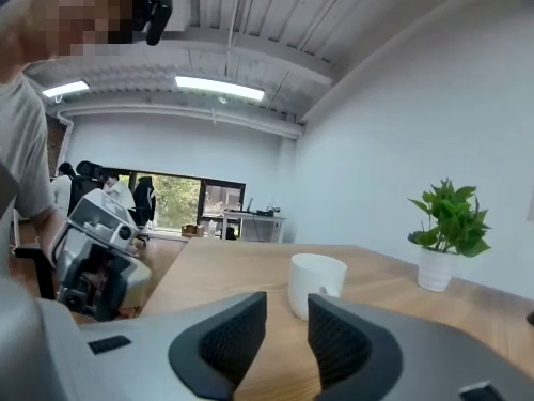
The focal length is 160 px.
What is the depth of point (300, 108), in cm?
296.0
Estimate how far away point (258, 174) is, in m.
3.419
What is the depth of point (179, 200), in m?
3.192
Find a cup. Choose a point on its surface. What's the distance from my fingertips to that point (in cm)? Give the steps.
Where the fingertips would meet: at (272, 289), depth ≈ 10.7 cm
Cup: at (314, 279), depth ≈ 18.6 cm
Ahead = object depth − fingertip depth = 18.6 − 10.7 = 7.9 cm
Right of the fingertips ≈ 4.6 cm
Down from the fingertips ≈ 2.7 cm
Distance = √(ahead² + right² + down²) = √(7.9² + 4.6² + 2.7²) = 9.5 cm
